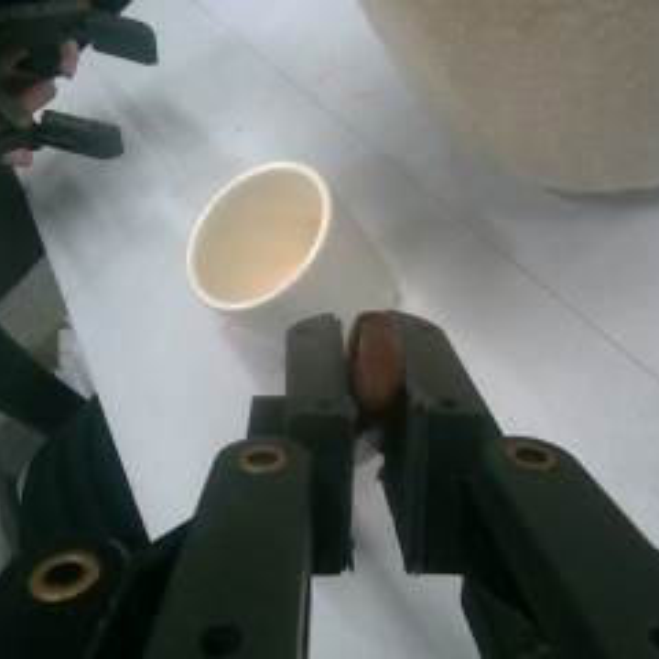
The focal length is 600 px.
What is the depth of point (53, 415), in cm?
60.4
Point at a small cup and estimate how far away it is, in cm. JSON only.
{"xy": [284, 221], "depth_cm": 25.1}
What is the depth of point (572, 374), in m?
0.210
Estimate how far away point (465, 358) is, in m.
0.232
